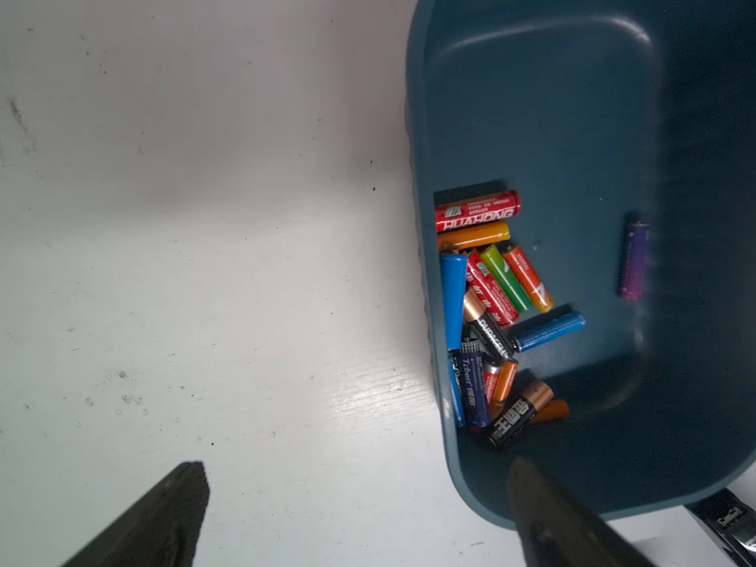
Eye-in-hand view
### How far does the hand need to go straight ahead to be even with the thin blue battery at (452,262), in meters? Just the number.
0.100

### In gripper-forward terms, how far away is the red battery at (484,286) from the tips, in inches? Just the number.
4.1

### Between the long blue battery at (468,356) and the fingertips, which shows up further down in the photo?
the fingertips

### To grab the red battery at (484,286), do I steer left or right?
right

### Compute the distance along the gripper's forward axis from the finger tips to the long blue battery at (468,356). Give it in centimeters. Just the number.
9.5

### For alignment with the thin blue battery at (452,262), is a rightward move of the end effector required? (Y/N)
Y

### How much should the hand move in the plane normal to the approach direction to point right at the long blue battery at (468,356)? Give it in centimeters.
right by 6.3; down by 3.3

